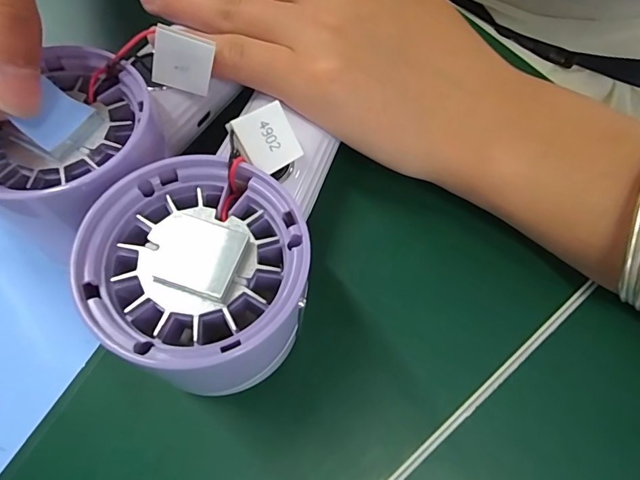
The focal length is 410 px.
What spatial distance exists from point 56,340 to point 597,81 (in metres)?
0.365

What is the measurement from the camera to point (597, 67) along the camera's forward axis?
283mm

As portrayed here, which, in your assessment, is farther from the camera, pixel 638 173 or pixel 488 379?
pixel 488 379

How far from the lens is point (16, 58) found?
11.1 centimetres

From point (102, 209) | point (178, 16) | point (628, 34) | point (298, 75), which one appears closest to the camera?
point (102, 209)

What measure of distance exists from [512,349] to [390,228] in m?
0.073

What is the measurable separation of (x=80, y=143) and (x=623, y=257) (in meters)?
0.182

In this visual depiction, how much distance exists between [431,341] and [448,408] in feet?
0.087

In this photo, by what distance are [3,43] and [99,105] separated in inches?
1.31

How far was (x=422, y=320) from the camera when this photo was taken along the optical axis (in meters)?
0.176

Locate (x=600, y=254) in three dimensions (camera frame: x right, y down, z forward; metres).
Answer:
(0.098, 0.005, 0.143)

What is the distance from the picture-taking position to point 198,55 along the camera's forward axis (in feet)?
0.484

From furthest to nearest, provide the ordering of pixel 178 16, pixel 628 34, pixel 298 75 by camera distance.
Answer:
1. pixel 628 34
2. pixel 178 16
3. pixel 298 75

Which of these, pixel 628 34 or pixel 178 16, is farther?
pixel 628 34

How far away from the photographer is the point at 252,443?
0.519 ft

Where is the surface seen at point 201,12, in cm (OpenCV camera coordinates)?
(-4.8, -9.2, 16.5)

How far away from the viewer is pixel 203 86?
0.511 feet

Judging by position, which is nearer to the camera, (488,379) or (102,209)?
(102,209)

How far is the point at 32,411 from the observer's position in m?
0.156

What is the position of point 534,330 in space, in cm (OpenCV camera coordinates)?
(8.7, 3.7, 16.6)

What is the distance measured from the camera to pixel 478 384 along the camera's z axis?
16.0 centimetres

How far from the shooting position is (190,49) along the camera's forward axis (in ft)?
0.479

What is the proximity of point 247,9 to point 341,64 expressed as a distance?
0.046m
